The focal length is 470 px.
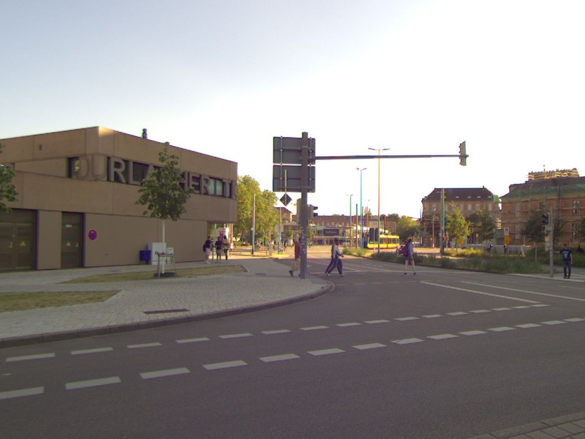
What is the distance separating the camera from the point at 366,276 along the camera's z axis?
18651 mm

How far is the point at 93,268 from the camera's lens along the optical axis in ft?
76.2

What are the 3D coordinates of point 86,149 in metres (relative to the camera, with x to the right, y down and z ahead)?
(-11.38, -3.71, 27.12)

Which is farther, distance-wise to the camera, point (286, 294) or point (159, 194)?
point (159, 194)

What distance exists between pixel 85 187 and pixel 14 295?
13.3 m

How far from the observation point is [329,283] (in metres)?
16.4

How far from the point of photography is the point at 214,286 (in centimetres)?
1471

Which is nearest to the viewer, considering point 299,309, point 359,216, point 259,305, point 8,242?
point 299,309

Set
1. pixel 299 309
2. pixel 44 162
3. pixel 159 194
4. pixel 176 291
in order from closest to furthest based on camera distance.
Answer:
pixel 299 309, pixel 176 291, pixel 159 194, pixel 44 162

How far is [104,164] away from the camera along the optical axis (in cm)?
2747

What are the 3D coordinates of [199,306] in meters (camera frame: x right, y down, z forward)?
(-1.97, 1.79, 10.11)

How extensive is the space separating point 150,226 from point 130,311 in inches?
841

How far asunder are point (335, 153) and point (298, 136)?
1784 mm

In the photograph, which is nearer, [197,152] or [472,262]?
[472,262]

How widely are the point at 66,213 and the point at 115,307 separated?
17.5 m

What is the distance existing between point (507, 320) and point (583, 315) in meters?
1.82

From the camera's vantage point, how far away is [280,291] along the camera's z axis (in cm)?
1311

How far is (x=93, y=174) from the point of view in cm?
2681

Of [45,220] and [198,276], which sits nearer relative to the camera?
[198,276]

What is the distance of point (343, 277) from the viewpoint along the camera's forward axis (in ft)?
61.7

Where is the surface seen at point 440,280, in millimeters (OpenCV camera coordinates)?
(5406, 2129, 16539)

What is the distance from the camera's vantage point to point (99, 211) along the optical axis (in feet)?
88.6

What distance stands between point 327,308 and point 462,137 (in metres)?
15.6
